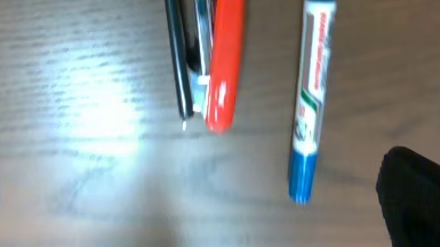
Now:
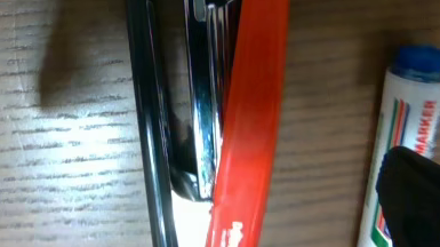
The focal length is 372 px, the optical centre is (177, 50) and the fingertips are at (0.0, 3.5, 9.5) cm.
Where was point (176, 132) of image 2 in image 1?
[188, 41]
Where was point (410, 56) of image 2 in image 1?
out of view
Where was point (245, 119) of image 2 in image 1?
[224, 27]
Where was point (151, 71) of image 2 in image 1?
[175, 7]
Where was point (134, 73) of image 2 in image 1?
[166, 8]
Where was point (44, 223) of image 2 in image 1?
[110, 102]
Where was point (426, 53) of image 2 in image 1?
out of view
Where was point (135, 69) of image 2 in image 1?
[166, 6]
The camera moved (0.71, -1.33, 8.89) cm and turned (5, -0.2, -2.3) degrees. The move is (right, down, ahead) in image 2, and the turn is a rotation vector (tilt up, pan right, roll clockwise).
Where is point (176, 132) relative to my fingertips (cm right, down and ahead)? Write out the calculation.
Same point in image 1: (188, 41)
Lens distortion: small
With the camera's turn undone = (188, 41) rotated by (-5, 0.2, 2.3) degrees = (189, 74)
Parallax in y = 74 - 132 = -58 px
Pixels from centre = 74 - 50 = 24 px
Depth = (focal length × move down - pixels from centre × move ahead) / parallax = (372 × (-1.33) - 24 × 8.89) / (-58) = (-494.76 - 213.36) / (-58) = -708.12 / (-58) = 12.2 cm
Right of the camera = (x - centre x) × depth / focal length = (176 - 177) × 12.2 / 372 = 0.0 cm
Down from the camera = (y - centre y) × depth / focal length = (132 - 50) × 12.2 / 372 = 2.7 cm
From the fingertips = (right, down, depth) - fingertips = (0.0, 2.7, 12.2) - (0.0, 3.5, 9.5) = (0.0, -0.8, 2.7) cm
Between the fingers? no
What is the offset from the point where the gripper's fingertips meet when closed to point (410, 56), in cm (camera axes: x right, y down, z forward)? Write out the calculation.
Same point in image 1: out of view, so can't triangulate
Depth by eye ≈ 10.2 cm
Right of the camera = (x - centre x) × depth / focal length = (410 - 177) × 10.2 / 372 = 6.4 cm
Down from the camera = (y - centre y) × depth / focal length = (56 - 50) × 10.2 / 372 = 0.2 cm
From the fingertips = (right, down, depth) - fingertips = (6.4, 0.2, 10.2) - (0.0, 3.5, 9.5) = (6.4, -3.3, 0.7) cm
Between the fingers? no
